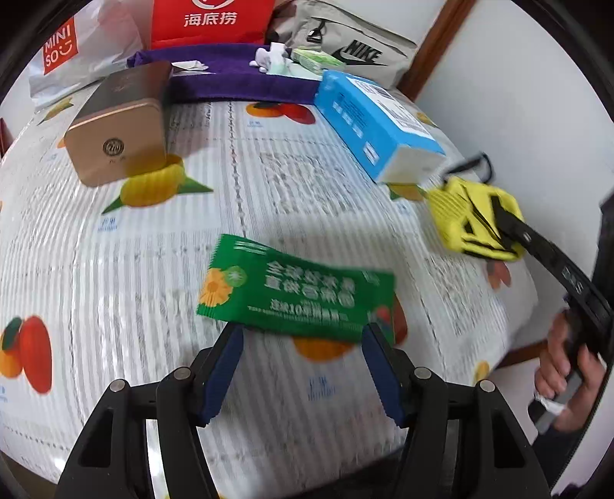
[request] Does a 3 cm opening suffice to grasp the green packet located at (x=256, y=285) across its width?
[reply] No.
